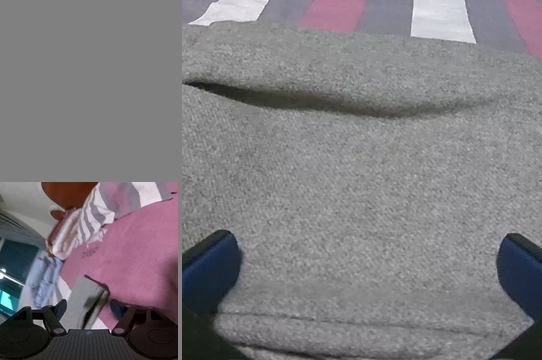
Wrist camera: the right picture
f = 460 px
range the surface at (231, 132) to the surface at (218, 0)	29.9 centimeters
the surface at (252, 54) depth value	20.5 centimeters
camera-to-surface at (484, 247) distance	15.9 centimeters
the surface at (341, 172) compared to the surface at (218, 0), nearer	The surface at (341, 172)
the surface at (195, 288) vs the surface at (426, 135) closest	The surface at (195, 288)
point-to-point distance the surface at (484, 247)–the surface at (341, 172)	6.2 centimeters
the surface at (231, 132) depth value	18.0 centimeters
spatial distance the surface at (252, 54) to the surface at (195, 288)	13.1 centimeters
